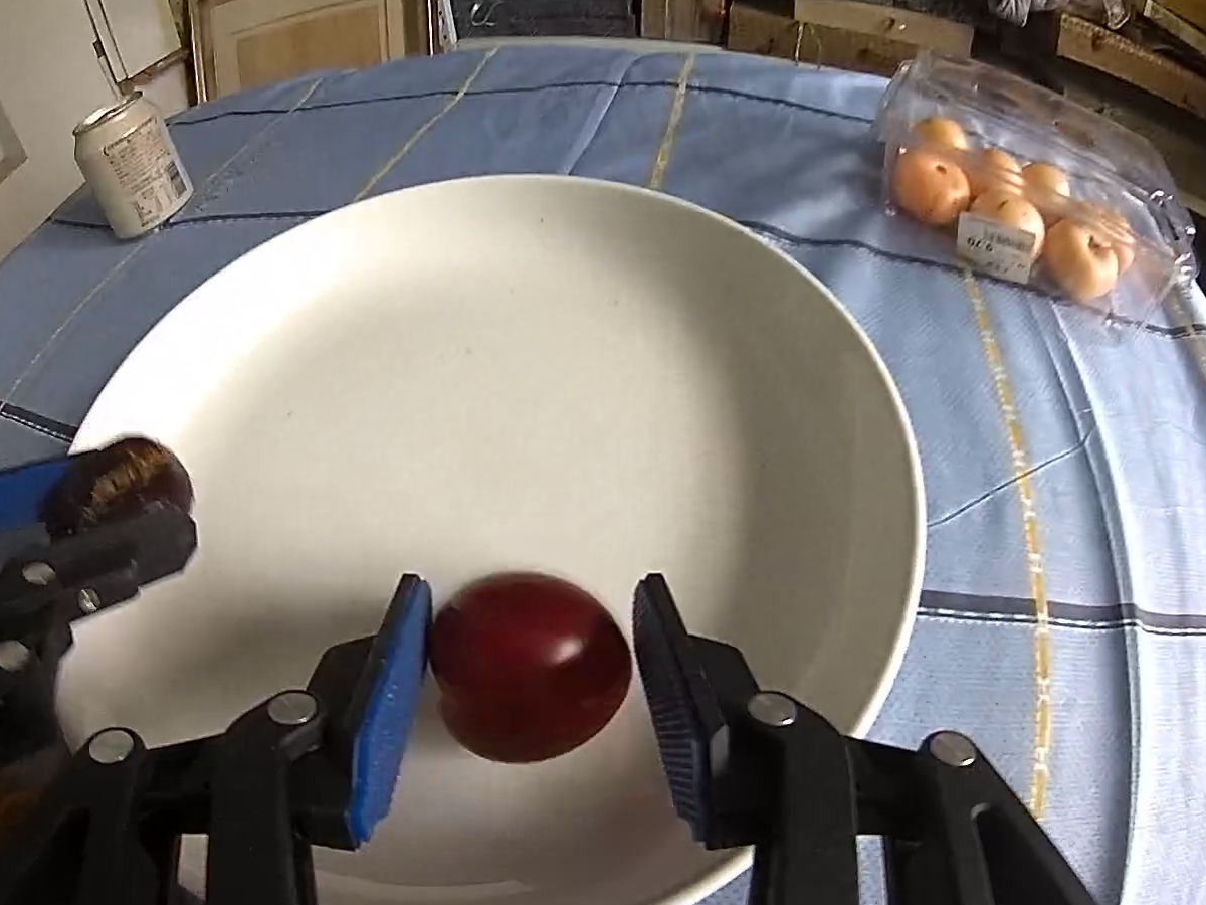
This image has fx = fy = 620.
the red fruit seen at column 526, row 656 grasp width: 4 cm
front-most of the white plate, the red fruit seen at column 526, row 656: The red fruit
